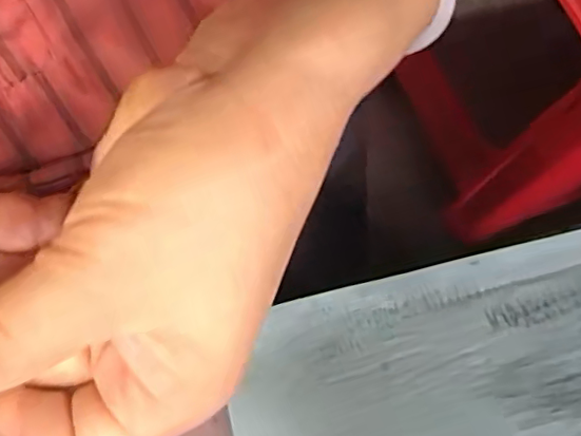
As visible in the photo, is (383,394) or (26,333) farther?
(383,394)

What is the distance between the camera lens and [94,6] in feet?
0.793

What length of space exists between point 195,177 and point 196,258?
0.018m

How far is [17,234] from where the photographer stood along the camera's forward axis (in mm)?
158

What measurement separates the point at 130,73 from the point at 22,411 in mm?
152

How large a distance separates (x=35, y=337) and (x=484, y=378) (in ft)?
0.487

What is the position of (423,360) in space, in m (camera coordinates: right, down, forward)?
(0.044, 0.048, 0.210)

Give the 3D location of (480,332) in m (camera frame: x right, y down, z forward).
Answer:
(0.064, 0.038, 0.211)

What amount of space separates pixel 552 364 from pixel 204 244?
141mm

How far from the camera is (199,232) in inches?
5.08

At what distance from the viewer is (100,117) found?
0.846 ft

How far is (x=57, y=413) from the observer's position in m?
0.159

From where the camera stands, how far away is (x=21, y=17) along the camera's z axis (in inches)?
9.11

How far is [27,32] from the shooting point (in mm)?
237

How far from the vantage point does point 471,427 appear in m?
0.208

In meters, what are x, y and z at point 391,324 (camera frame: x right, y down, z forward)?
(0.034, 0.036, 0.210)

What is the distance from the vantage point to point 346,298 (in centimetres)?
21.0

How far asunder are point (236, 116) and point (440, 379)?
0.416 feet

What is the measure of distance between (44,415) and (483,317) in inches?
5.60
